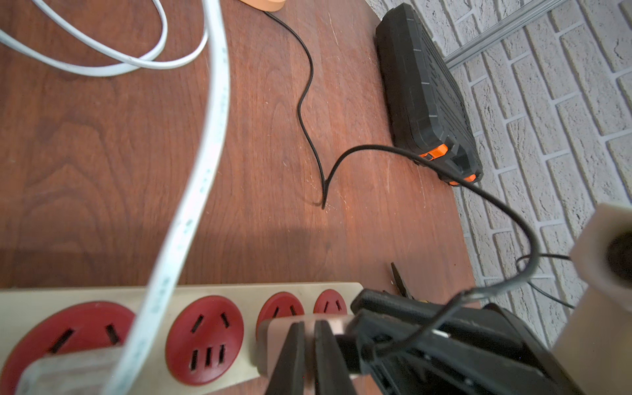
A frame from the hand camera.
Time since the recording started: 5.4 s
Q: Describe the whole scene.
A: A black gripper reaches over a brown wooden surface toward a cream power strip with red socket faces. White and black cables cross the view, and a black case with orange latches sits further back. A white brick-patterned wall runs along the right side.
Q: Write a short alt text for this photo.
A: A black gripper holds a pale plug at a power strip with red sockets on a brown wooden table.
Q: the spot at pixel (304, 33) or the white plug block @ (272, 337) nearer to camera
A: The white plug block @ (272, 337) is in front.
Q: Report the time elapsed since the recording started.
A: 5.4 s
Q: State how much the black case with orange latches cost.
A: Can't tell from the photo.
